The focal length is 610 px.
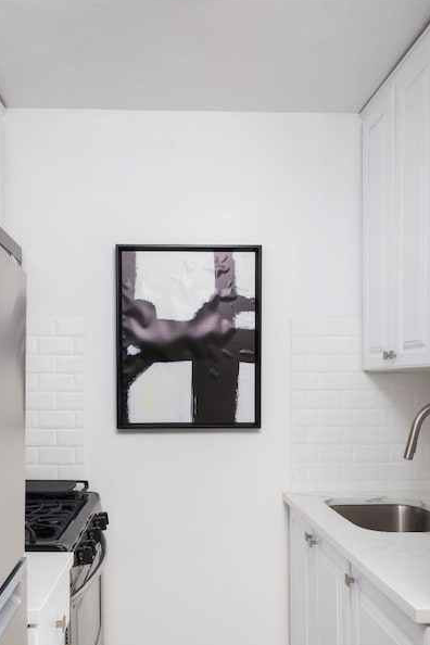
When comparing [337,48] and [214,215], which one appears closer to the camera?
[337,48]

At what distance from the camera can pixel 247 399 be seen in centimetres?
250

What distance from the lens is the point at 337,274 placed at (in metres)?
2.61

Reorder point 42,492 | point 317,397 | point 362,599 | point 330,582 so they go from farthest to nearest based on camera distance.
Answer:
point 317,397, point 42,492, point 330,582, point 362,599

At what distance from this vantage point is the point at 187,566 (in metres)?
2.44

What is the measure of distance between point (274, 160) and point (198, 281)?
0.60 m

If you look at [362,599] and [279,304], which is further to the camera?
[279,304]

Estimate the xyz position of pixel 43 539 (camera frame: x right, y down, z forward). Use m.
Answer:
(-0.47, 0.59, 1.58)

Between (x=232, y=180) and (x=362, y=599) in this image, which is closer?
(x=362, y=599)

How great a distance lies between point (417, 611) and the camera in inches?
45.3

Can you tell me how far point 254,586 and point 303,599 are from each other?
1.07ft

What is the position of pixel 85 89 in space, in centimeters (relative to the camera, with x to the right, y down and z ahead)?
(-49, -87, 243)

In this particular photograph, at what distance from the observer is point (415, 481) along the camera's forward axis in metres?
2.51

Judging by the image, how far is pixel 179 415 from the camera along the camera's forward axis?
8.08 feet

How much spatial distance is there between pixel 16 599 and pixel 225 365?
1600 mm

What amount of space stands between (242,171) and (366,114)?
0.54 meters

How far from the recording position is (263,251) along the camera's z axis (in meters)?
2.59

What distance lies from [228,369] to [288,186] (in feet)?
2.65

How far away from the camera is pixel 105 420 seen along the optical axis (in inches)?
97.3

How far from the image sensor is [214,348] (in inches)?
98.5

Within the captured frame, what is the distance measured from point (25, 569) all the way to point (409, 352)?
146cm

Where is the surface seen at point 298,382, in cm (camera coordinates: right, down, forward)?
(35, 26, 255)

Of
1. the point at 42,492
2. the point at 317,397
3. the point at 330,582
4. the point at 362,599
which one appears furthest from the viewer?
the point at 317,397
